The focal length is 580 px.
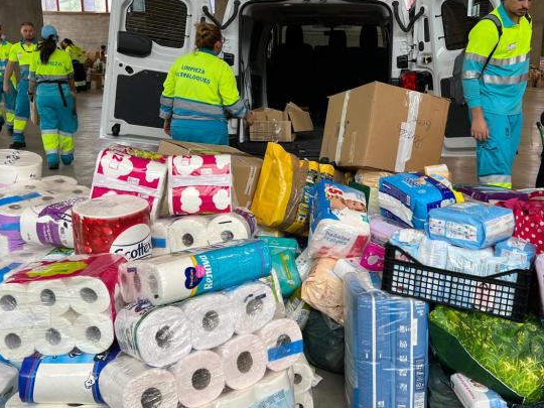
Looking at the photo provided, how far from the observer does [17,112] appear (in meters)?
6.90

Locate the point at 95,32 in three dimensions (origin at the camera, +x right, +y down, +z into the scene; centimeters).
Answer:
(-804, -782, 2663)

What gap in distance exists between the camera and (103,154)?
237cm

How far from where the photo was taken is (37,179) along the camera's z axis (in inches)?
110

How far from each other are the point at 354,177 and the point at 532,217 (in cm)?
117

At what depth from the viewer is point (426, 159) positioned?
3.17 metres

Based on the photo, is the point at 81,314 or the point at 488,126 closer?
the point at 81,314

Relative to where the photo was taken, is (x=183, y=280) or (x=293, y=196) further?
(x=293, y=196)

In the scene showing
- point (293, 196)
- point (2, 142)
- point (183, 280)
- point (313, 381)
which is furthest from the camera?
point (2, 142)

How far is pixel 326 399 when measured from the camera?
2260 millimetres

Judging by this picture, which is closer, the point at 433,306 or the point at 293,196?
the point at 433,306

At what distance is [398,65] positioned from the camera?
4.29m

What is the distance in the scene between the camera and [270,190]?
2.79 m

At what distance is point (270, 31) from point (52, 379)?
16.3 ft

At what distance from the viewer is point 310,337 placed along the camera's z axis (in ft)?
8.00

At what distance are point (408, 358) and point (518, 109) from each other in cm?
175

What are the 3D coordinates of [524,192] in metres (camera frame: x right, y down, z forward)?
(1.14, -0.05, 2.54)

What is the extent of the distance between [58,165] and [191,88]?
3053 millimetres

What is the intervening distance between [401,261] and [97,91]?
17.0 metres

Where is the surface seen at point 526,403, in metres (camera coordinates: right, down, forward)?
(0.85, 0.66, 1.89)

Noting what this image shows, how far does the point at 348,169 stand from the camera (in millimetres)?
3285

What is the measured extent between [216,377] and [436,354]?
912 millimetres

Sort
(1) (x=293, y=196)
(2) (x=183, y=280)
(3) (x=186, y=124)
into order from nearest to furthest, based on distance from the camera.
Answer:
(2) (x=183, y=280), (1) (x=293, y=196), (3) (x=186, y=124)
